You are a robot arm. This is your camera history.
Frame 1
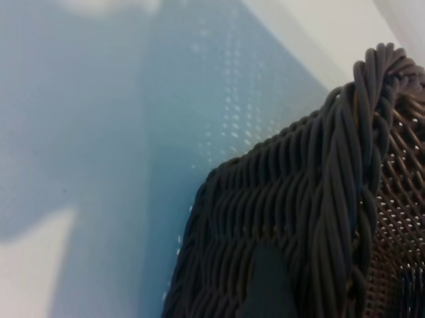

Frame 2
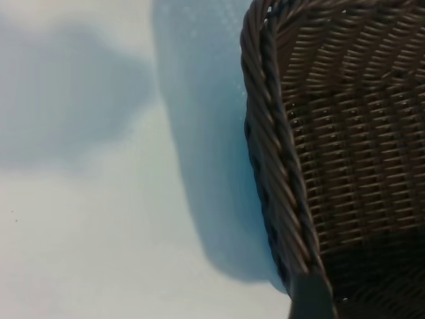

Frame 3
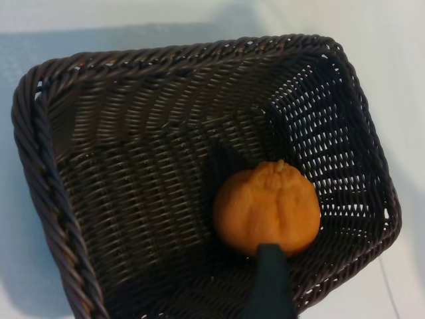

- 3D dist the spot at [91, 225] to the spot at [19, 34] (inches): 6.3
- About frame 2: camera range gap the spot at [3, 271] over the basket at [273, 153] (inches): 2.2
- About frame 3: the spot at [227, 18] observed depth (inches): 13.9
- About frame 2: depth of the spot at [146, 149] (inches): 12.5
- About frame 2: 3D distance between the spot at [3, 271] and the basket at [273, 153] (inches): 7.1
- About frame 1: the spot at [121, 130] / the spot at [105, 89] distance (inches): 0.9
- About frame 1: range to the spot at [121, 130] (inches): 7.0
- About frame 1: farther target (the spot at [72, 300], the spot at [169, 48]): spot at [169, 48]
